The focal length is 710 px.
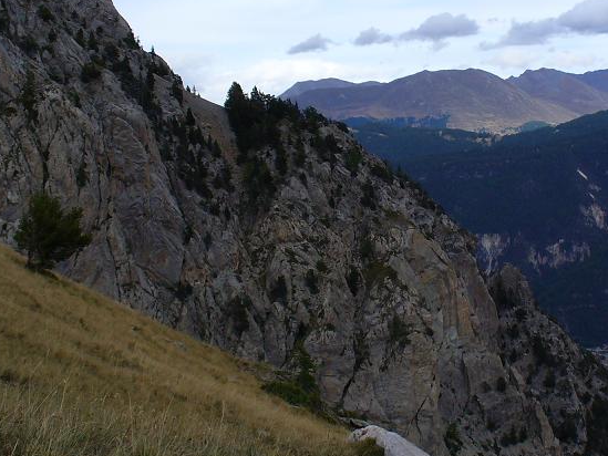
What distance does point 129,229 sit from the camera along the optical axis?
2510 inches

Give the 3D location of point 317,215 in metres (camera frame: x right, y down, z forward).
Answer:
(1.56, -1.44, 77.54)

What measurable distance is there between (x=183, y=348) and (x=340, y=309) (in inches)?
1564

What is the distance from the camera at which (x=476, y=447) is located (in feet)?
239

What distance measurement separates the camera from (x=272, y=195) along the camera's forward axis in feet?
251

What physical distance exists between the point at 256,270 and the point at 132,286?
15.1m

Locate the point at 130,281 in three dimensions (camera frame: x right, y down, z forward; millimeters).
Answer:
(-13326, 4033, 58655)

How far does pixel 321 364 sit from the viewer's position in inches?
2666

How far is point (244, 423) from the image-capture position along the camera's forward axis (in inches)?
822

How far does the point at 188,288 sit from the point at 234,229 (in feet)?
32.1

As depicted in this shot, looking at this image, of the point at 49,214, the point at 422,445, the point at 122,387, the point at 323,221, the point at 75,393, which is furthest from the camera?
the point at 323,221

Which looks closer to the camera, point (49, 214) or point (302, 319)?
point (49, 214)

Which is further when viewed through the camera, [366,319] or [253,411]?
[366,319]

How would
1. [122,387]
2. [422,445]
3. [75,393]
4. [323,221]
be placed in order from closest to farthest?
1. [75,393]
2. [122,387]
3. [422,445]
4. [323,221]

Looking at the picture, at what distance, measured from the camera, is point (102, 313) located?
3083cm

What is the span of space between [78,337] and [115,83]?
5048 cm

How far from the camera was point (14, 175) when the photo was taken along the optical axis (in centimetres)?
5196

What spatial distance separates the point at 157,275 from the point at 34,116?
16.4 metres

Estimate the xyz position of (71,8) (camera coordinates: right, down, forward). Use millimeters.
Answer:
(-23374, -22423, 74414)

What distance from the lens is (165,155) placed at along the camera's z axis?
72.0 metres

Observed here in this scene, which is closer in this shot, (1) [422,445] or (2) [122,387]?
(2) [122,387]

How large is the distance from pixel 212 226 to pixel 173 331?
109ft

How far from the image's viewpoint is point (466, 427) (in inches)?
2970
